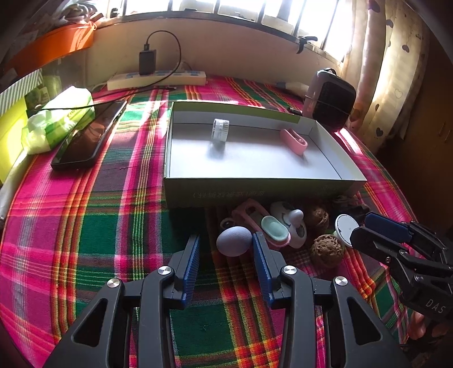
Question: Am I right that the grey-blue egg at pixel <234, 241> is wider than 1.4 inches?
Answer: No

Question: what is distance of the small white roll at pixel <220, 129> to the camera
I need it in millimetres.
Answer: Around 196 millimetres

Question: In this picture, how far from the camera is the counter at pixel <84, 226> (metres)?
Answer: Around 0.111 metres

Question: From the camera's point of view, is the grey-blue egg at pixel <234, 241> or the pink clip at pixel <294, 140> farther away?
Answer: The pink clip

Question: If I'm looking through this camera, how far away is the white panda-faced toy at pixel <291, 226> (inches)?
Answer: Around 5.0 inches

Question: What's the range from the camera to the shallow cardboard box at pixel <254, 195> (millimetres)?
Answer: Around 145 millimetres

